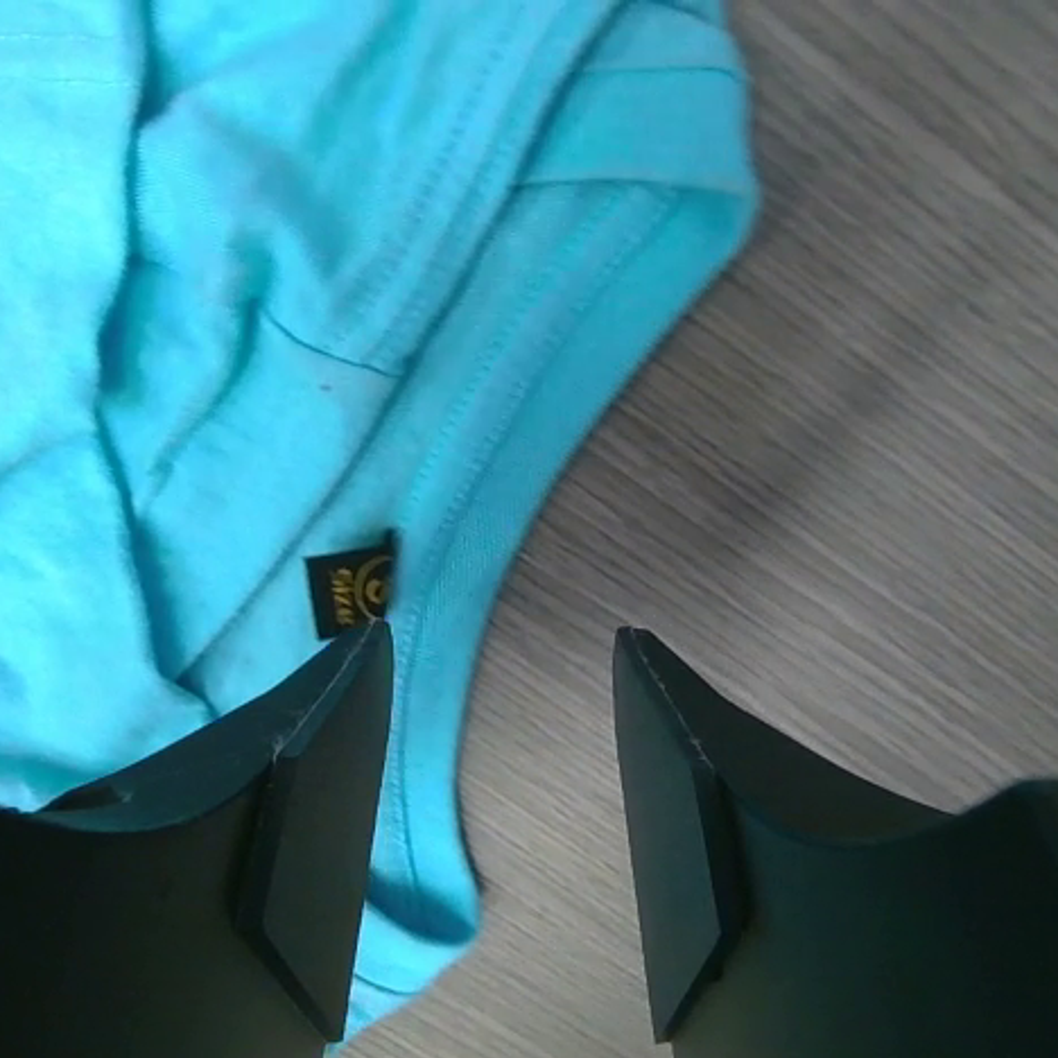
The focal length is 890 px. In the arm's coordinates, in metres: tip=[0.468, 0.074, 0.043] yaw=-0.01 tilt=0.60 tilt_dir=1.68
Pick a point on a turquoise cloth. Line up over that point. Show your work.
Turquoise cloth: at (186, 295)
Where the gripper would land: (510, 598)
Gap right in the picture ≈ -0.054 m
Gap up in the picture ≈ 0.057 m
Picture right, in the arm's axes = (cos(yaw), sin(yaw)) = (cos(-0.01), sin(-0.01)) = (1.000, -0.010)
Picture up, in the arm's axes = (-sin(yaw), cos(yaw)) = (0.010, 1.000)
Move = gap right × picture right + gap up × picture up = -0.054 × (1.000, -0.010) + 0.057 × (0.010, 1.000) = (-0.053, 0.058) m
Target = tip + move = (0.468, 0.074) + (-0.053, 0.058) = (0.415, 0.132) m
Length of the move = √((-0.053)² + 0.058²) = 0.079 m
Lined up to begin with (within 0.02 m)? 0.079 ≥ 0.02, so no
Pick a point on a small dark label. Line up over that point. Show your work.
Small dark label: at (347, 582)
Where the gripper would land: (510, 598)
Gap right in the picture ≈ -0.028 m
Gap up in the picture ≈ 0.007 m
Picture right, in the arm's axes = (cos(yaw), sin(yaw)) = (cos(-0.01), sin(-0.01)) = (1.000, -0.010)
Picture up, in the arm's axes = (-sin(yaw), cos(yaw)) = (0.010, 1.000)
Move = gap right × picture right + gap up × picture up = -0.028 × (1.000, -0.010) + 0.007 × (0.010, 1.000) = (-0.028, 0.007) m
Target = tip + move = (0.468, 0.074) + (-0.028, 0.007) = (0.440, 0.081) m
Length of the move = √((-0.028)² + 0.007²) = 0.029 m
Lined up to begin with (within 0.02 m)? 0.029 ≥ 0.02, so no
